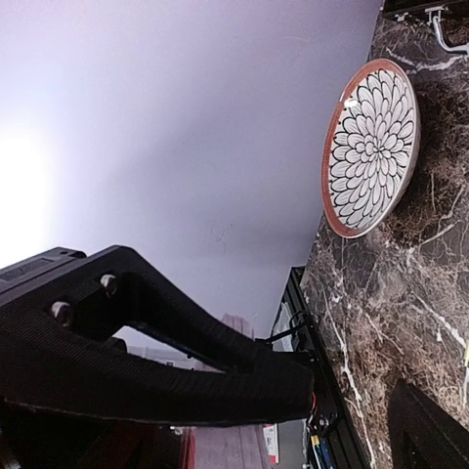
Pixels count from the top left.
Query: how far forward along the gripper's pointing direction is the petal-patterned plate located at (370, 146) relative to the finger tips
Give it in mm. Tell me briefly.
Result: 329 mm ahead.
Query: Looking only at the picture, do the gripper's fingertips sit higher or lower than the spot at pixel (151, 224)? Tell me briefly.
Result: In the picture, the gripper's fingertips appear lower than the spot at pixel (151, 224).
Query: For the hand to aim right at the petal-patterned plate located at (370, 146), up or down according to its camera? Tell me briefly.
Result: Up.
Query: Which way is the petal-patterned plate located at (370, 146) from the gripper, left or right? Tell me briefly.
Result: Right, no doubt.
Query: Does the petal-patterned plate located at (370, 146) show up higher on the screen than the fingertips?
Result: Yes.
